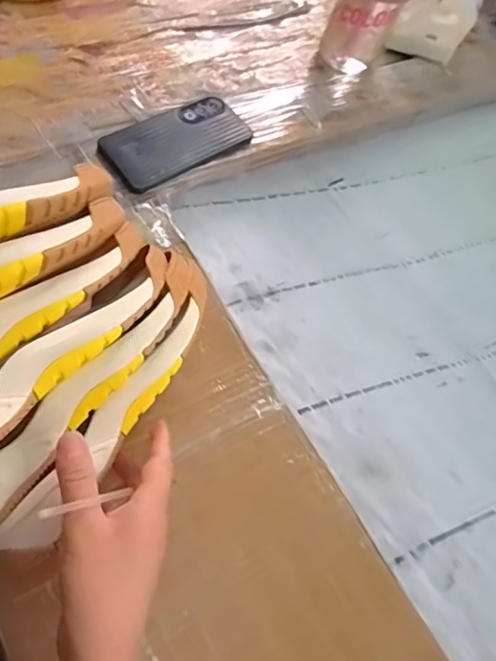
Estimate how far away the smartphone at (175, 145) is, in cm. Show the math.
Edge pixels: (111, 172), (234, 112)
Physical size across the line of sight ≈ 14.9 cm
Apparent size = √((234 − 111)² + (172 − 112)²) = 137 px
Focal length ≈ 510 px
Depth = focal length × physical size ÷ apparent size = 510 × 14.9 ÷ 137 = 55.5 cm
